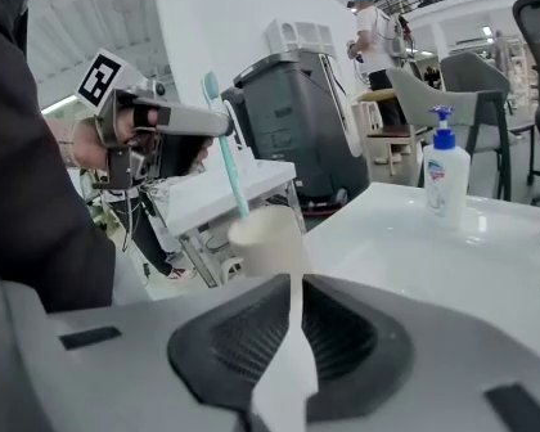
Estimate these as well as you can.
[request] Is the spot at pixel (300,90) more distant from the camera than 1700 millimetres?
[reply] No.
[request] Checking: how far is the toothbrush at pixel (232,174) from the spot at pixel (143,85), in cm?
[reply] 15.7 centimetres.
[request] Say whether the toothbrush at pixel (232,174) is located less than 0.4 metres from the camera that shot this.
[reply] Yes.
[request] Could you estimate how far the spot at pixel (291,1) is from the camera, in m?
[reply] 1.802 metres.
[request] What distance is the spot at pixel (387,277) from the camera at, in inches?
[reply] 8.6 inches.
